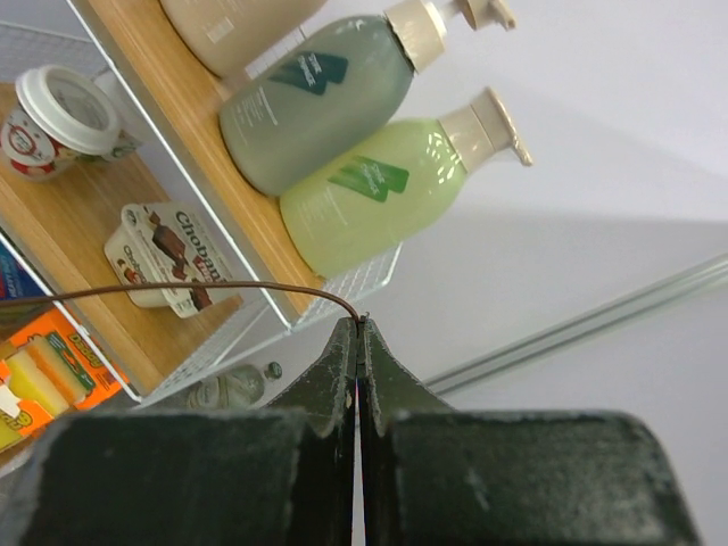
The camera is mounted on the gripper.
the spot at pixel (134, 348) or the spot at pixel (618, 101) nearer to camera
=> The spot at pixel (134, 348).
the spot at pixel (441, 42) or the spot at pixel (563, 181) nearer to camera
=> The spot at pixel (441, 42).
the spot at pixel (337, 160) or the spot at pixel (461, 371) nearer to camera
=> The spot at pixel (337, 160).
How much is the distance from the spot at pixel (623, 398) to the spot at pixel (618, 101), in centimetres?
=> 42.7 cm.
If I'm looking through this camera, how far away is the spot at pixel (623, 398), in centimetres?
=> 66.5 cm.
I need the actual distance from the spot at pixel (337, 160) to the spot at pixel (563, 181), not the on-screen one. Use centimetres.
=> 38.1 cm.
